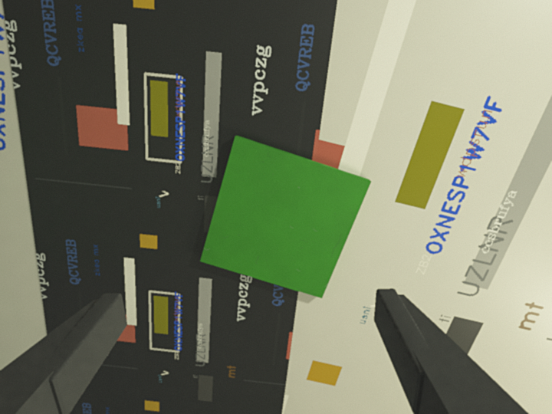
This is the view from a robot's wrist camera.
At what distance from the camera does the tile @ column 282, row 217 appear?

24.4 centimetres.

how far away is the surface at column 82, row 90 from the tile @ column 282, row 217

16.3 centimetres.

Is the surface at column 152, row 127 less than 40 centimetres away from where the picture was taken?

Yep.

